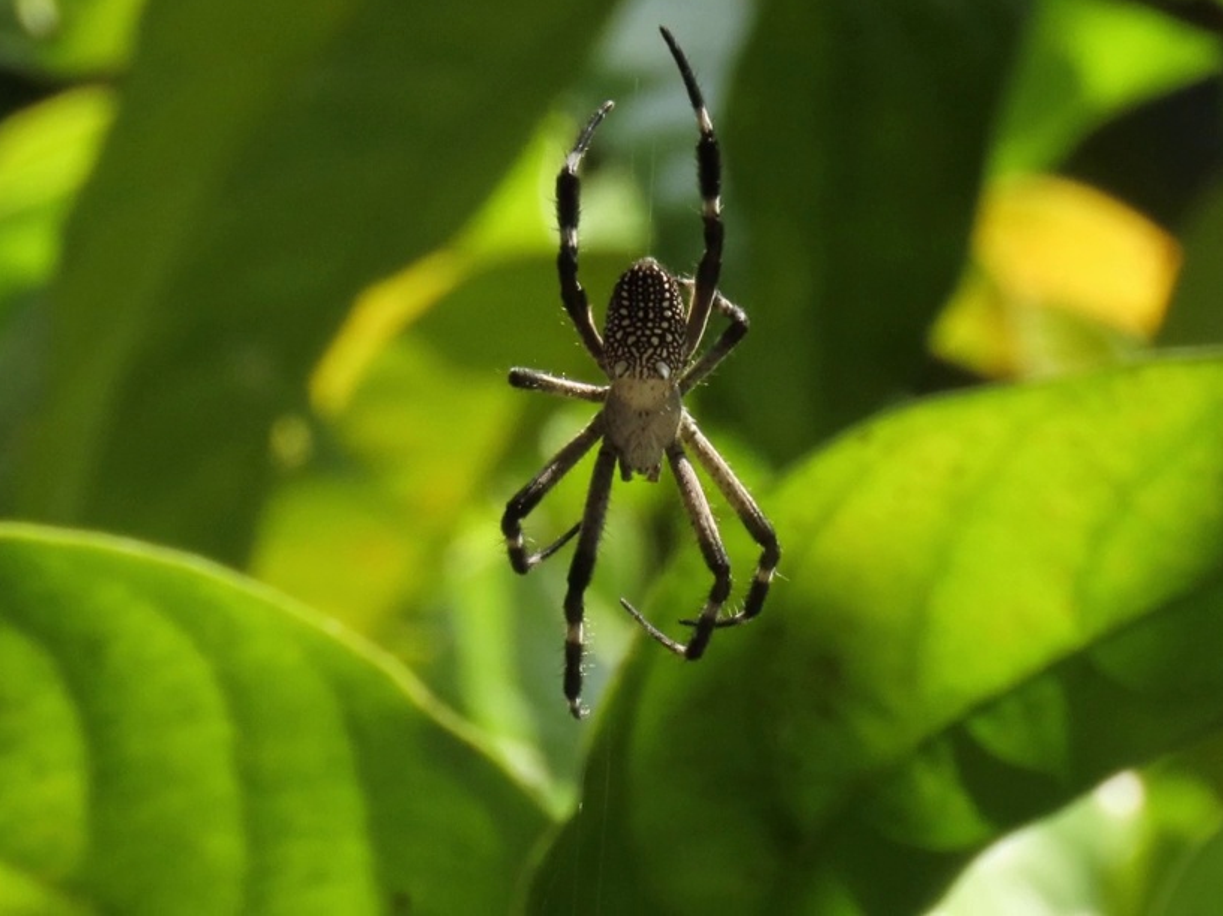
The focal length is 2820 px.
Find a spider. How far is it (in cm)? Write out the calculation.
Pixel: (645, 403)
Edge pixels: (583, 713), (662, 29)
Apparent size = sqrt((662 - 583)**2 + (713 - 29)**2) = 689 px
Real size ~ 6.0 cm
Depth = focal length * real size / apparent size = 2820 * 6.0 / 689 = 24.6 cm
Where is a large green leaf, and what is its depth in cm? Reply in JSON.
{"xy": [1027, 615], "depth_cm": 20.0}
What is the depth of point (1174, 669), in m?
0.200
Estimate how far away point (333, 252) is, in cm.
28.1
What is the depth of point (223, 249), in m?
0.280
